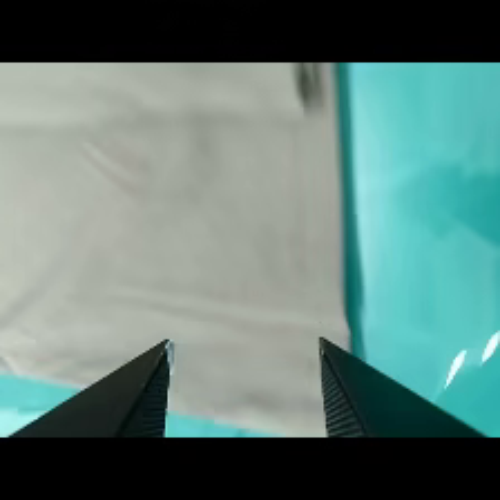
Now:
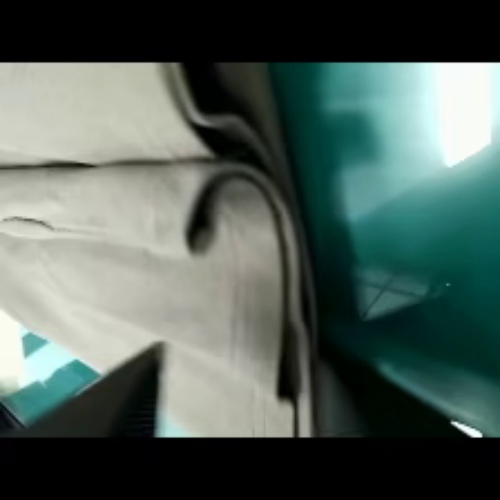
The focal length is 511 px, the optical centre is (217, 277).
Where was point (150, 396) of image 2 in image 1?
on the gripper
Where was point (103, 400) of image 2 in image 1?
on the gripper
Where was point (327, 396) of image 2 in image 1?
on the gripper
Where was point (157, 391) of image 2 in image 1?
on the gripper
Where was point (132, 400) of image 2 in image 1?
on the gripper
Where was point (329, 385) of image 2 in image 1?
on the gripper
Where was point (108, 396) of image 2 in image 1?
on the gripper
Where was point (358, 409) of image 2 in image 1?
on the gripper
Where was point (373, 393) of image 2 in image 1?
on the gripper
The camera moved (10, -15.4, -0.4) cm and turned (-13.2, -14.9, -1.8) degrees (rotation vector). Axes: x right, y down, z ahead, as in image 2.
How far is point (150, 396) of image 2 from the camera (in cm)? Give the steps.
Match in image 1: it moves with the camera, so can't triangulate
Depth: about 14.2 cm
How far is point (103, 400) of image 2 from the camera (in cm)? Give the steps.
Match in image 1: it moves with the camera, so can't triangulate
Depth: about 12.2 cm
